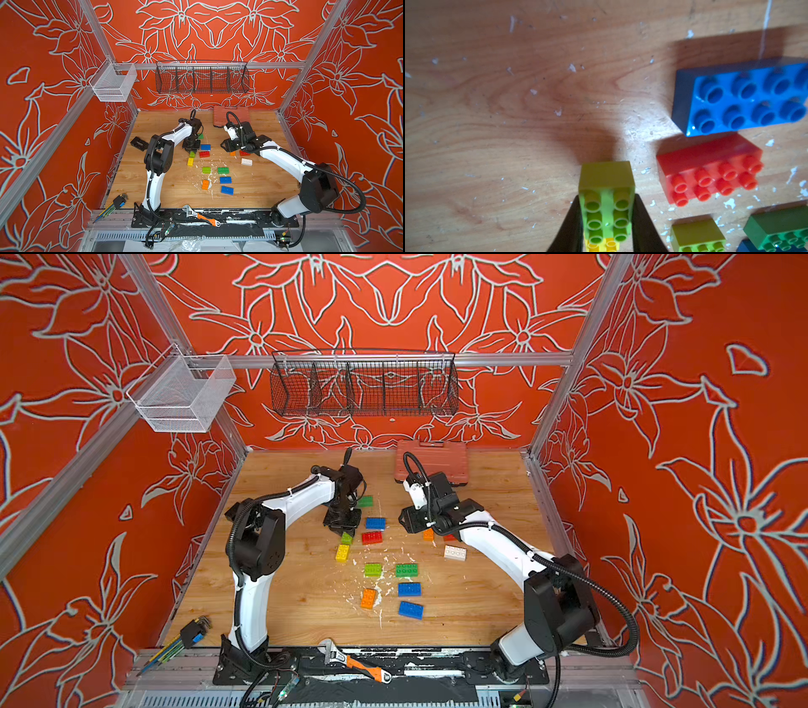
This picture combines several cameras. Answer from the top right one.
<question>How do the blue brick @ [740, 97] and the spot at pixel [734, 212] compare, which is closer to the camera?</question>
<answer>The blue brick @ [740, 97]</answer>
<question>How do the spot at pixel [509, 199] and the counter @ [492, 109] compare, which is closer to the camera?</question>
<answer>The counter @ [492, 109]</answer>
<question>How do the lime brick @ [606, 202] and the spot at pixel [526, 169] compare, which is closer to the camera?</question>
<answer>The lime brick @ [606, 202]</answer>
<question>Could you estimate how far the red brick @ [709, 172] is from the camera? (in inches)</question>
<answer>About 3.8 in</answer>
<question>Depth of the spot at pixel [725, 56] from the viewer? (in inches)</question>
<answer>About 3.2 in</answer>
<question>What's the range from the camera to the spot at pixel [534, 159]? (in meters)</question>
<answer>About 0.103 m</answer>
